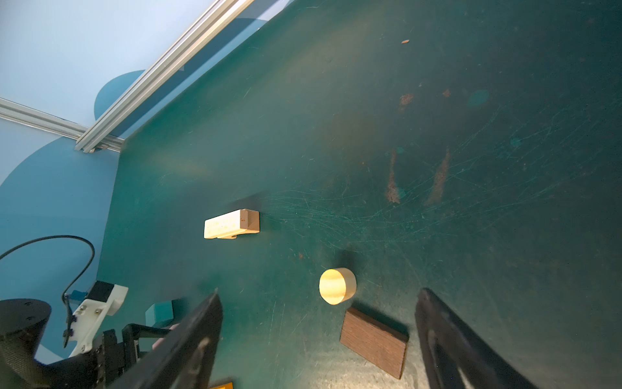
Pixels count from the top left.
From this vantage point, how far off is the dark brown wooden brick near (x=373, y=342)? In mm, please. ~204mm
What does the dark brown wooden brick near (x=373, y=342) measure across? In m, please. ~0.035m
